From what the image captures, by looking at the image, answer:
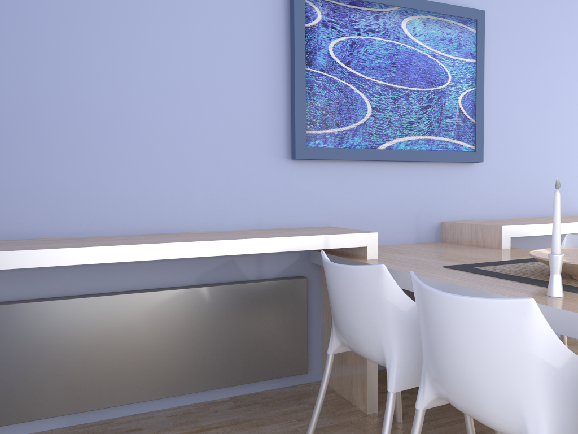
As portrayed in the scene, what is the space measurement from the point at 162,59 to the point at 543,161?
2.53 metres

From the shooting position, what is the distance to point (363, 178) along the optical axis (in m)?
2.78

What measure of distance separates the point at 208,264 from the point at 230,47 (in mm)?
1067

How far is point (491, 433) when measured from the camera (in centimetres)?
212

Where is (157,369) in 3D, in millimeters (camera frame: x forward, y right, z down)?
(2291, -601, 699)

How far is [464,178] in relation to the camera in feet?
10.1

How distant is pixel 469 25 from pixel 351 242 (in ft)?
5.36

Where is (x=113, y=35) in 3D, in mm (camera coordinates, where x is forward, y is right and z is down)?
(2226, -779, -805)

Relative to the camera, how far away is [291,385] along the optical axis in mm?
2659

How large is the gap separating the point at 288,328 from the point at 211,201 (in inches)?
29.5

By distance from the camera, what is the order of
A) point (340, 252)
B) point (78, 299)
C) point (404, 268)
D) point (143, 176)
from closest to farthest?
point (404, 268), point (78, 299), point (143, 176), point (340, 252)

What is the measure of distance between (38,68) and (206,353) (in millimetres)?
1461

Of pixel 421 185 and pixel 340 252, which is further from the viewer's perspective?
pixel 421 185

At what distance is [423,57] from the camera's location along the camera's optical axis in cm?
283

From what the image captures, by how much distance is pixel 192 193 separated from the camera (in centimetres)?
240

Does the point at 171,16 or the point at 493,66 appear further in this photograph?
the point at 493,66

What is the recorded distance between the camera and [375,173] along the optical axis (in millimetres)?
2809

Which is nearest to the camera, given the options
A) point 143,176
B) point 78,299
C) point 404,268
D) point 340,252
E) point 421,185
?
point 404,268

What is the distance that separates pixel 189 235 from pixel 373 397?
113 cm

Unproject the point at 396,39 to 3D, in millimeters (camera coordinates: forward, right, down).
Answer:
(2746, 590, -974)

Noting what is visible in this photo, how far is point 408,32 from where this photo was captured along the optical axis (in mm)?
2776

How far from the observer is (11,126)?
6.83ft

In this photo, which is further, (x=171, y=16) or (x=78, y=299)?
(x=171, y=16)
